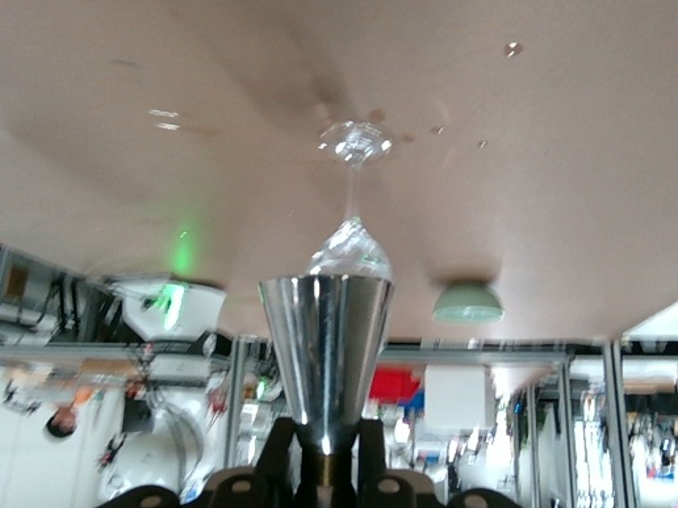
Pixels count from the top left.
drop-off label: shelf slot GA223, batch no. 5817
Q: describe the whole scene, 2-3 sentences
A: The view is upside down, with a pale tabletop filling the upper part and a cluttered room with metal framing below it. A shiny tapered metal cup is at the dark gripper fingers, in front of a clear stemmed glass, and a small pale green bowl-shaped item sits to the right. There is a green glow on the table to the left and a person in the background at lower left.
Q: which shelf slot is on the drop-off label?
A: GA223
Q: Tell me: the point at (264, 33) or the point at (372, 124), which is nearer the camera? Format: JSON
A: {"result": "point at (264, 33)"}
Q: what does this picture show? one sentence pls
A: An upside-down view of a tabletop with a clear stemmed glass and, in front of it, a shiny metal cup at the dark gripper fingers.
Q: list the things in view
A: stemmed glass, metal cup, green bowl-shaped item, table, gripper fingers, metal frame, person
Q: which one closer to camera, the point at (325, 452) or the point at (431, 80)? Format: JSON
A: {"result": "point at (325, 452)"}
Q: Please report the distance between the lens and the shiny metal cup located at (325, 355). Answer in inches. Format: JSON
A: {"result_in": 5.4}
Q: how much further is the point at (143, 456) than the point at (365, 461) from the cam
Answer in inches. Format: JSON
A: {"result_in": 31.8}
